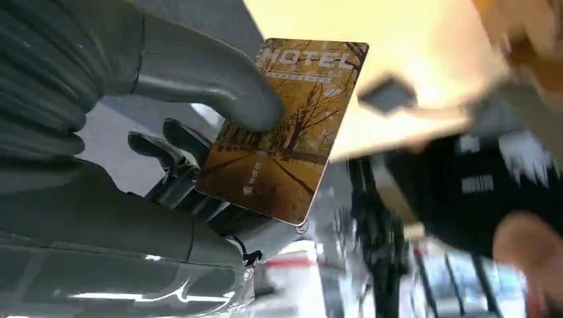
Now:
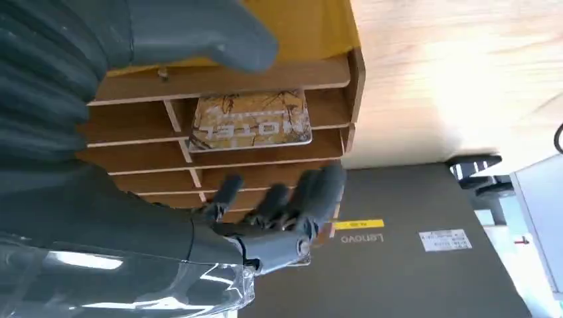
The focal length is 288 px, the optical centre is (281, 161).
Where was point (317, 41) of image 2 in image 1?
out of view
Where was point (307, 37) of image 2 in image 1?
out of view
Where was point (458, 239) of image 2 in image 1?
out of view
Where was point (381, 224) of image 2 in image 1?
out of view
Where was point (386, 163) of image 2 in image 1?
out of view
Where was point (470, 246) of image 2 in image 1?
out of view
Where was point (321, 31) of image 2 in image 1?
out of view
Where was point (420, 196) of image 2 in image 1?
out of view
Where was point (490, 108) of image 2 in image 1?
out of view
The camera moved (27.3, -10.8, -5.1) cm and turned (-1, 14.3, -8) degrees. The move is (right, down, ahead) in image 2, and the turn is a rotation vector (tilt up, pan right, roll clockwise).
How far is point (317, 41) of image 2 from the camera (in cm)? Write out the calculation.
In image 1: out of view, so can't triangulate
Depth ≈ 15.1 cm
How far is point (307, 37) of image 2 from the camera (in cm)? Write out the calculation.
In image 1: out of view, so can't triangulate
Depth ≈ 15.1 cm
